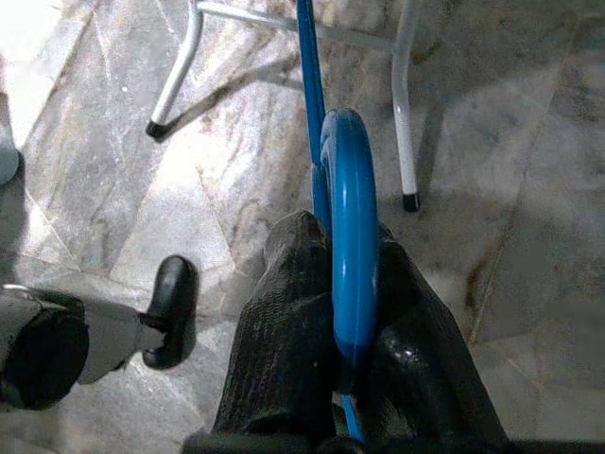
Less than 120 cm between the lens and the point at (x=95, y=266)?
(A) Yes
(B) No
A
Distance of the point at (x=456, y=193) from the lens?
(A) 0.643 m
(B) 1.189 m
A
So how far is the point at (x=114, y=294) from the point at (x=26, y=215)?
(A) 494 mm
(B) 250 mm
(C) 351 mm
B
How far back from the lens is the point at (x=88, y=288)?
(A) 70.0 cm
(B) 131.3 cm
A
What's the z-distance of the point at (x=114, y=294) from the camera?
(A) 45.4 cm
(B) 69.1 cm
B
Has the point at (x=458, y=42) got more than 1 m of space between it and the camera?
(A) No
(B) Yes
A
